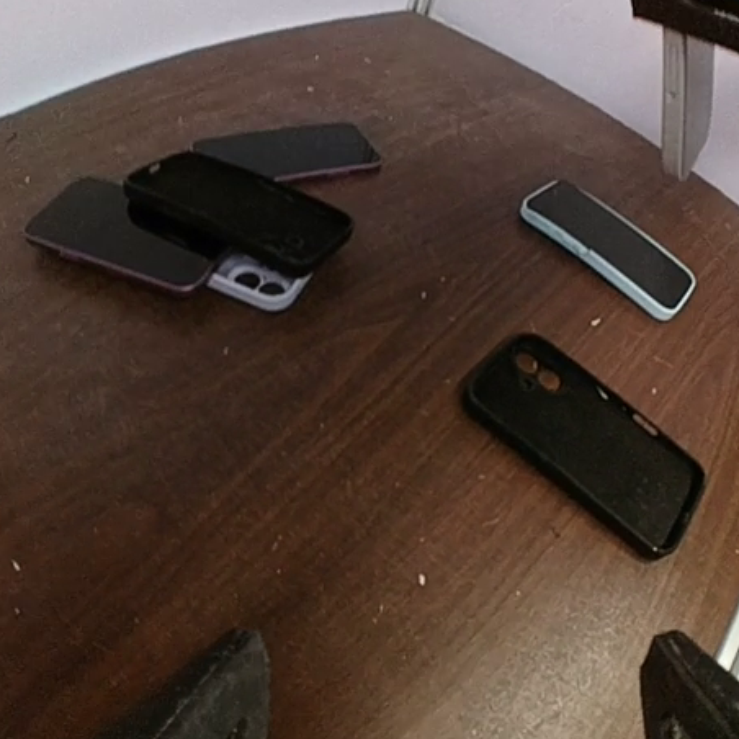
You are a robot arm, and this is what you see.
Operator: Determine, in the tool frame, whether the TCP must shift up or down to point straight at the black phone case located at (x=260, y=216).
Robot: up
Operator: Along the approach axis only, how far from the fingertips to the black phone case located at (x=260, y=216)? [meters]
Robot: about 0.276 m
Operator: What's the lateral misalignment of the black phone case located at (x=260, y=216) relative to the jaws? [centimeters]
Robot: 12.5 cm left
